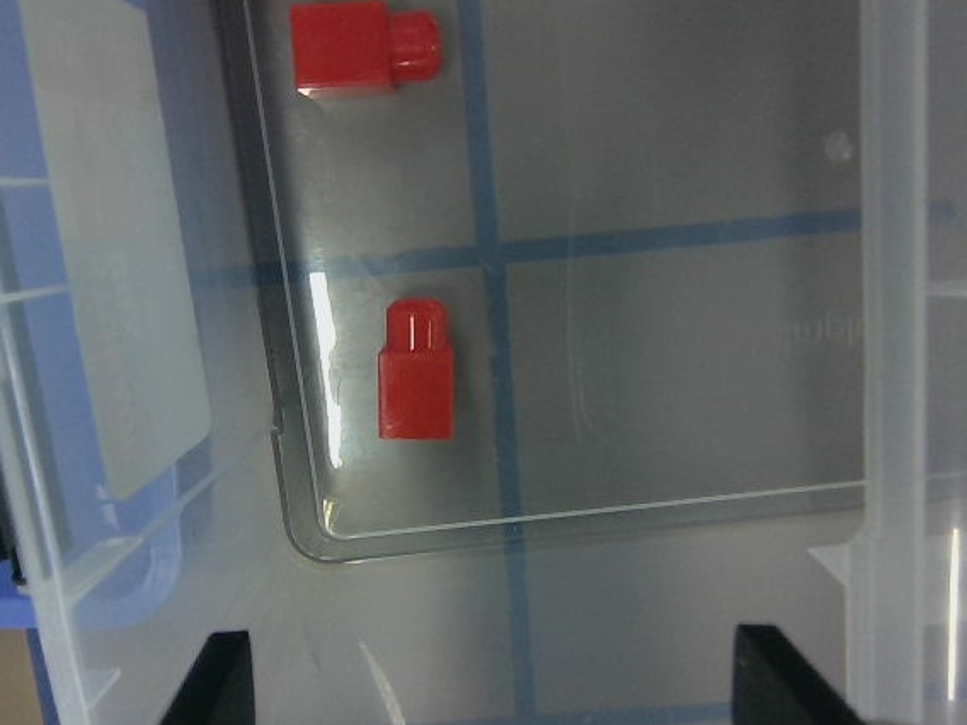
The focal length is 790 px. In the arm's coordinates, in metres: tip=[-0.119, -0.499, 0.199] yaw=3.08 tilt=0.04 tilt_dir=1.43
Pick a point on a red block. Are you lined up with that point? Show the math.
Red block: pixel (416, 358)
Going straight down, the gripper lands at: (458, 419)
Offset right in the image ≈ -0.018 m
Offset up in the image ≈ 0.035 m
Image right, in the arm's axes = (cos(yaw), sin(yaw)) = (cos(3.08), sin(3.08)) = (-0.998, 0.062)
Image up, in the arm's axes = (-sin(yaw), cos(yaw)) = (-0.062, -0.998)
Move = offset right × image right + offset up × image up = -0.018 × (-0.998, 0.062) + 0.035 × (-0.062, -0.998) = (0.016, -0.036) m
Goal = tip + move = (-0.119, -0.499) + (0.016, -0.036) = (-0.103, -0.535) m
Length of the move = √(0.016² + (-0.036)²) = 0.039 m
Lined up (within 0.02 m)? 0.039 ≥ 0.02, so no
